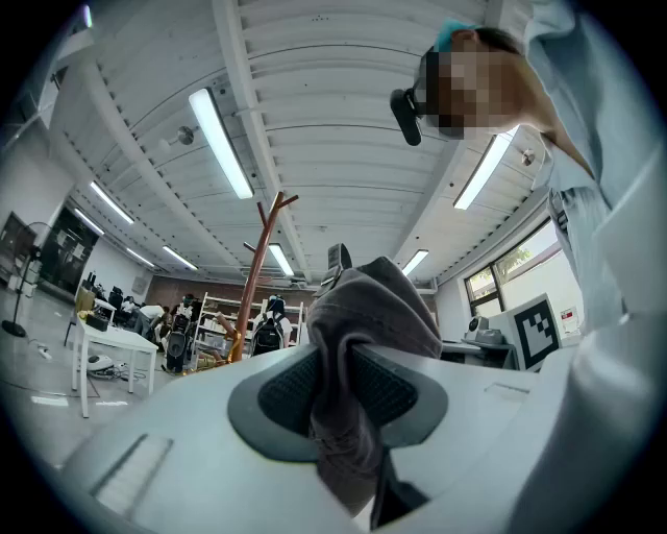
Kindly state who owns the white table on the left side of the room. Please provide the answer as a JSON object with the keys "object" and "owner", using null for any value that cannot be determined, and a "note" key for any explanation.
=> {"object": "white table", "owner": null, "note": "The owner of the table cannot be determined from the photograph."}
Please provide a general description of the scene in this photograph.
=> The photograph shows a wide, fisheye view of a bright indoor workspace with a white ceiling and long fluorescent lights, in which a gripper with dark pads holds a piece of dark greyish fabric. A person in light-coloured clothing, whose face is pixelated, leans in from the upper right. In the background are a wooden coat stand, a white table, shelving, and assorted equipment.
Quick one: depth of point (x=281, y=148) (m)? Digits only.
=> 1.44
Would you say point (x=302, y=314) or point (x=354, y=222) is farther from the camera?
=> point (x=302, y=314)
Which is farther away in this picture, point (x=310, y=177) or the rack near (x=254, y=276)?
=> point (x=310, y=177)
